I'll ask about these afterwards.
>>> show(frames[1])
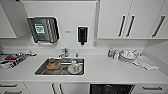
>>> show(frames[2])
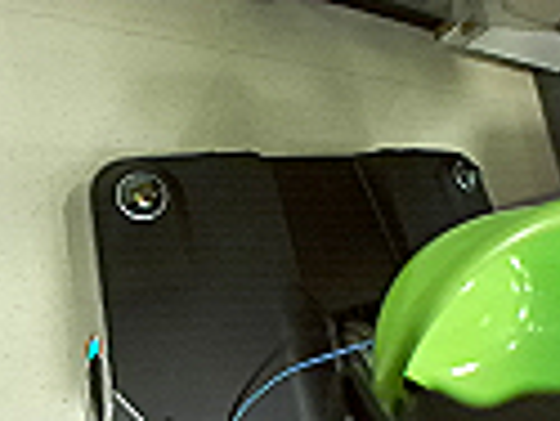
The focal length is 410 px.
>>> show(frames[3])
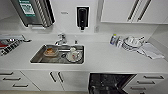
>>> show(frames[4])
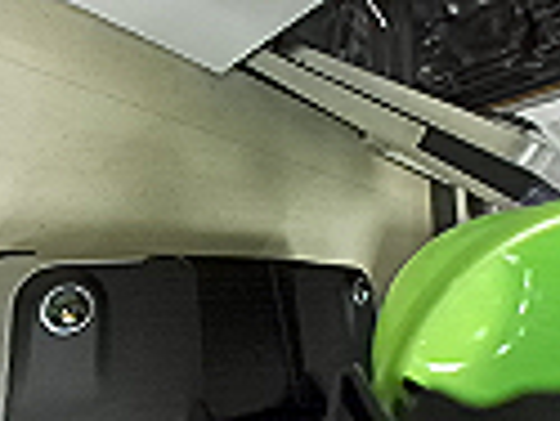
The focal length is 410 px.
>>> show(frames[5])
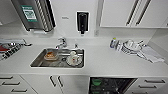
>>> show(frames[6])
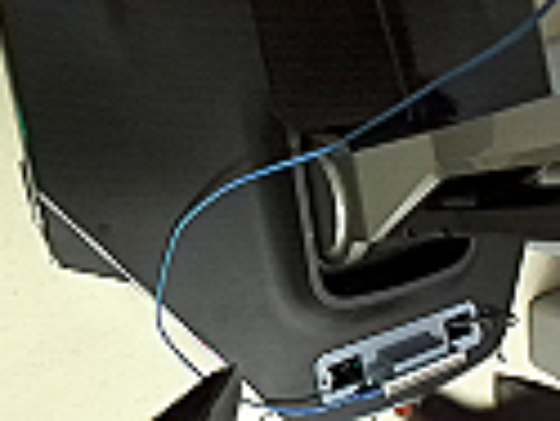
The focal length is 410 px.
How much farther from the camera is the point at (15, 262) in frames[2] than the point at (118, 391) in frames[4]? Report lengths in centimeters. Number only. 17.7
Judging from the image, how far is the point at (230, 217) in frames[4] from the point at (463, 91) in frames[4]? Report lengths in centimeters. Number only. 71.6
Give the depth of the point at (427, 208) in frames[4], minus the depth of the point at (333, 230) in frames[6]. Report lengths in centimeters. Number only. 127.0
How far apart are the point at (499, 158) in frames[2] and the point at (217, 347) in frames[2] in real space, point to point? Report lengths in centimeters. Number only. 116.6
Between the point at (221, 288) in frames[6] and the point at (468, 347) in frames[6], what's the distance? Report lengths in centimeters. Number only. 32.5
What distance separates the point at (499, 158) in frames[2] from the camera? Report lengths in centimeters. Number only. 126.5
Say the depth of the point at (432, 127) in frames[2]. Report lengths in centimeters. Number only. 116.4
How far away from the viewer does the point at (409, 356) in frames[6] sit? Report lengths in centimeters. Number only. 45.2
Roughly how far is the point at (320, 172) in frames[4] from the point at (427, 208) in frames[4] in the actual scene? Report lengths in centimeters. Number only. 62.7
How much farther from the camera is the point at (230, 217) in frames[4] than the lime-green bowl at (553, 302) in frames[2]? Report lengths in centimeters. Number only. 86.7
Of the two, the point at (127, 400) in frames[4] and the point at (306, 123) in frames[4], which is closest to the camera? point at (127, 400) in frames[4]
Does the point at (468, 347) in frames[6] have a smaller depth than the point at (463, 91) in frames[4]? Yes.
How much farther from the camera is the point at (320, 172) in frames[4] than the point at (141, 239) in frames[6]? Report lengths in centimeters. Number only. 87.8
